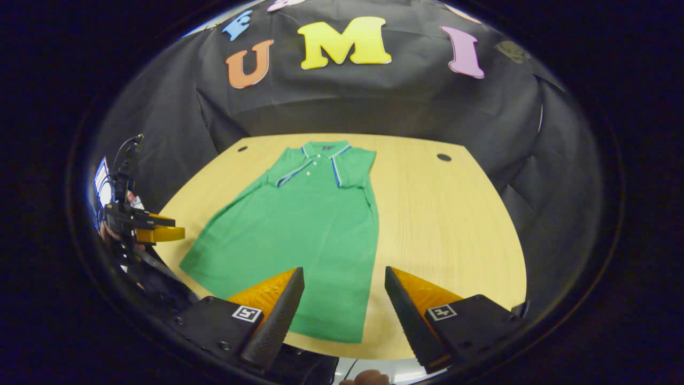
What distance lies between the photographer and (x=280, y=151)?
610 mm

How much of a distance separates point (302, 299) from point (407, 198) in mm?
317

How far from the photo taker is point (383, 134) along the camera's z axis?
2.173 feet

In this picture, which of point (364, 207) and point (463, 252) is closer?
point (463, 252)

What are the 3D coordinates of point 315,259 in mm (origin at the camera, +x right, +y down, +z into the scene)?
(-47, 120, 270)

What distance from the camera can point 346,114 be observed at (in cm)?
62.4

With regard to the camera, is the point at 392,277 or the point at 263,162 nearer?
the point at 392,277

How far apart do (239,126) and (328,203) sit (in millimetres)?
790

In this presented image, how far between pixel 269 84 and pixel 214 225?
0.690 meters

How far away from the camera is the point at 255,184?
1.428 ft

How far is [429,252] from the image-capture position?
0.263m

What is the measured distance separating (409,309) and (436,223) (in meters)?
0.280

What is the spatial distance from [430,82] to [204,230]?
886mm

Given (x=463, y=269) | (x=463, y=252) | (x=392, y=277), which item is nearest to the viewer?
(x=392, y=277)

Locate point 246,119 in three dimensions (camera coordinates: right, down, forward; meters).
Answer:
(-0.501, -0.457, 0.697)

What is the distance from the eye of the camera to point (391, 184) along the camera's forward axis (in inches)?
16.46

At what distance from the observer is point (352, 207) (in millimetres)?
363

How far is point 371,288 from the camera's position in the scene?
22.5 cm

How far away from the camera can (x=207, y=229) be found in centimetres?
31.0

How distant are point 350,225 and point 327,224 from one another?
0.045 meters

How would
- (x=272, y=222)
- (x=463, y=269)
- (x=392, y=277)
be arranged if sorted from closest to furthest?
(x=392, y=277)
(x=463, y=269)
(x=272, y=222)

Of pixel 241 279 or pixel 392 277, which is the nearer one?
pixel 392 277

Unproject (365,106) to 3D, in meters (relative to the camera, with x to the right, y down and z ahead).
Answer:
(0.089, -0.402, 0.581)
